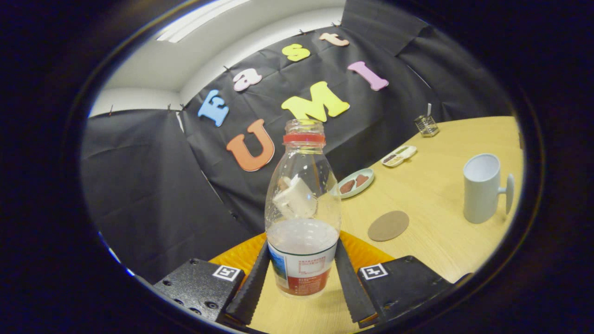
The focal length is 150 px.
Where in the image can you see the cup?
(482, 188)

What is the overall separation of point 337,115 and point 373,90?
332 millimetres

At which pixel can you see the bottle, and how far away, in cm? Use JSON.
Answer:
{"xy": [302, 218], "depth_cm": 9.8}

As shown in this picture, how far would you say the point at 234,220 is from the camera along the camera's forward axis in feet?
3.084

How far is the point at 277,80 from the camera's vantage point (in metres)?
0.867

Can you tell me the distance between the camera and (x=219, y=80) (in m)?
0.952

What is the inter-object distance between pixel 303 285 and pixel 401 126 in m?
0.991

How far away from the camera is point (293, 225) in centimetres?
9.8

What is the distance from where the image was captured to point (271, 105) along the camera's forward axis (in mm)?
890

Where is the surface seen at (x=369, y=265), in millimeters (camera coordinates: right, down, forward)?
(45, 70, 75)

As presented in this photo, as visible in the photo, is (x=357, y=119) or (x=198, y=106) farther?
(x=198, y=106)

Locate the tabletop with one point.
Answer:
[441, 232]

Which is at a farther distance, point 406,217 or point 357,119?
point 357,119

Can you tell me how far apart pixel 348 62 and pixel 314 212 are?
116.4 cm

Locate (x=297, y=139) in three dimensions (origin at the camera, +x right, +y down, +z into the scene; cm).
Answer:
(-0.2, -2.7, 10.4)

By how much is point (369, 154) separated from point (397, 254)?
71.4 centimetres

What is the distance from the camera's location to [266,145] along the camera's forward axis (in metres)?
0.910

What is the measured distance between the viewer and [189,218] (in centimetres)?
69.6

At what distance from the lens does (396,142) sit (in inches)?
29.96

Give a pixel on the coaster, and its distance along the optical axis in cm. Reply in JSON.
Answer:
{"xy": [388, 225], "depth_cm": 26.5}

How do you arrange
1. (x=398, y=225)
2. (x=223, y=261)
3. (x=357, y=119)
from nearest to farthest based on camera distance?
(x=223, y=261)
(x=398, y=225)
(x=357, y=119)
